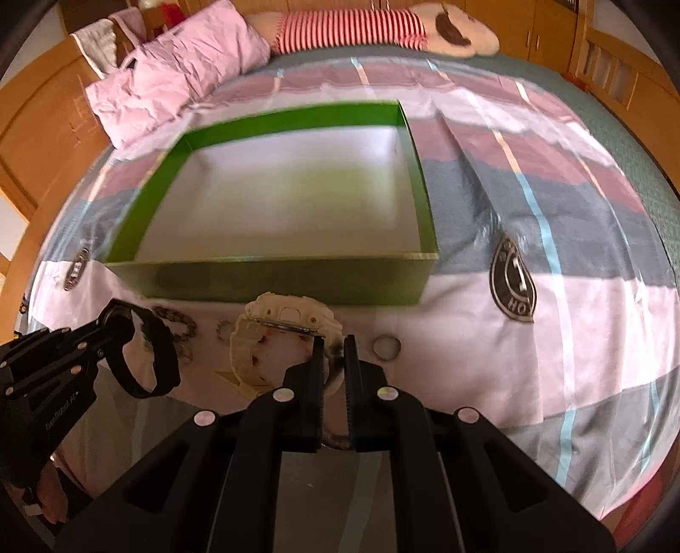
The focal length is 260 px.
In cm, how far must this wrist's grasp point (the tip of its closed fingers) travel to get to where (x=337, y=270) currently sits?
5.0

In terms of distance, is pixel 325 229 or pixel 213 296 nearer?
pixel 213 296

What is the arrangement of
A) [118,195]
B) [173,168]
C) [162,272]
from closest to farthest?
[162,272] < [173,168] < [118,195]

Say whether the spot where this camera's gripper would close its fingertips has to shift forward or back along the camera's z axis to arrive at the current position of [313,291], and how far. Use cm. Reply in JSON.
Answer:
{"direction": "forward", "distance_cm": 5.7}

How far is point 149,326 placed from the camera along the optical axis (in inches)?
5.03

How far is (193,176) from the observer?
302mm

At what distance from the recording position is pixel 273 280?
6.78 inches

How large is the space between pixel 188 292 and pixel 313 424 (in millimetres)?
188

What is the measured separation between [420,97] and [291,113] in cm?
27.5

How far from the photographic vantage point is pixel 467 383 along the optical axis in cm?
16.5

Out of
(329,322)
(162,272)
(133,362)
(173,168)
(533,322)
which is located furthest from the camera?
(173,168)

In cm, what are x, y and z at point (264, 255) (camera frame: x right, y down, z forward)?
(-6.7, -2.1, 23.8)

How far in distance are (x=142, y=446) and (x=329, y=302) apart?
230 millimetres

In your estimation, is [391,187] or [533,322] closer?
[533,322]

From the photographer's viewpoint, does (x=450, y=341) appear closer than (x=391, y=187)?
Yes

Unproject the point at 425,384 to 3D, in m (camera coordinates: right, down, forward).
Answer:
(0.065, 0.077, 0.170)

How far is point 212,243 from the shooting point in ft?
0.83

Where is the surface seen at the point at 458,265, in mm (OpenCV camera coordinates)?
(108, -11, 212)

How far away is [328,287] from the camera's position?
0.18 m

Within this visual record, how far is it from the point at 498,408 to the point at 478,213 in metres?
0.18

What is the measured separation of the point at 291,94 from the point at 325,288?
458mm

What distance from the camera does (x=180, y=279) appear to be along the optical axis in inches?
7.17

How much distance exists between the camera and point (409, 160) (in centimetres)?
20.3

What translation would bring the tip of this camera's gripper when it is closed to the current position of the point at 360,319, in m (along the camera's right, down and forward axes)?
(0.018, -0.004, 0.070)

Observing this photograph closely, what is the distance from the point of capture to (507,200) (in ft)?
0.79

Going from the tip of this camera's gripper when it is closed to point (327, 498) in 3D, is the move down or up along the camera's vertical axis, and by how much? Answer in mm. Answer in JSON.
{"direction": "down", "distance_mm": 120}

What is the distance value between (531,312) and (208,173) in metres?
0.41
